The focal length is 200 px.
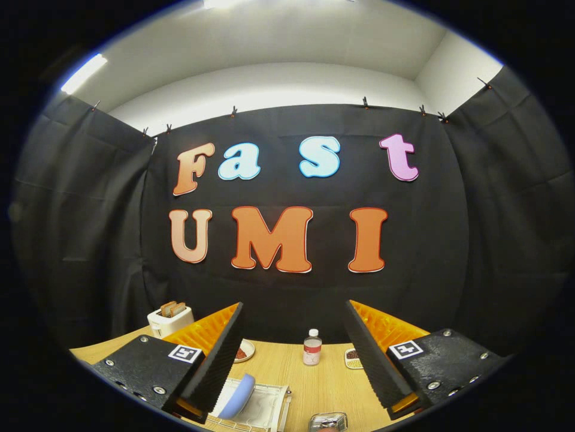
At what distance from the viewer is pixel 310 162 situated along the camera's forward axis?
2.613 feet

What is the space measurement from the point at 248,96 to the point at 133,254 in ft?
4.054

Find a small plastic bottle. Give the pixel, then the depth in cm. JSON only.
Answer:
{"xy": [312, 348], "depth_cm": 45.9}

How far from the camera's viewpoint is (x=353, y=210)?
0.728 meters

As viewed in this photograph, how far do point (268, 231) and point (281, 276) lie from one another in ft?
0.700

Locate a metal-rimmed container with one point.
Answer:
(327, 422)

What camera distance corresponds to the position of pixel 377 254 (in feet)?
2.247

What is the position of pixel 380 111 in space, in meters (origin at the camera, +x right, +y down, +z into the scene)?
(0.456, -0.604, 0.772)

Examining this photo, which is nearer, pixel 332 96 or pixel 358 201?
pixel 358 201

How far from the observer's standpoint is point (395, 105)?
2.645 ft

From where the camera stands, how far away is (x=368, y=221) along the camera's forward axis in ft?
2.330

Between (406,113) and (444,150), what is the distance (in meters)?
0.289

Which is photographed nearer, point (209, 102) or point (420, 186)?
point (420, 186)

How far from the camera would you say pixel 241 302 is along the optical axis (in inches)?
29.87

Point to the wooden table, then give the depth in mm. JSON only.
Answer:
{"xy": [287, 366], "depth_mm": 473}

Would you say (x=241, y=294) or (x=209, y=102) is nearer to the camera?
(x=241, y=294)

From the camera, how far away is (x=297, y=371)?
1.445 feet

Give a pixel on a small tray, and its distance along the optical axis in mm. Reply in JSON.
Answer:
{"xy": [353, 358], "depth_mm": 473}

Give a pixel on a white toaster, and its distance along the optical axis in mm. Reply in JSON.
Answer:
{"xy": [170, 321], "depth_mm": 508}

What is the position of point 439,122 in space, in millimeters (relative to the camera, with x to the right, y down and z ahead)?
(824, -605, 700)

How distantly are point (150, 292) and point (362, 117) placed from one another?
1.549 m

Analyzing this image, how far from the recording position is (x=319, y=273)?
71.7cm

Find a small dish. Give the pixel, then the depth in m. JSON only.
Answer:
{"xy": [247, 349], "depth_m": 0.564}
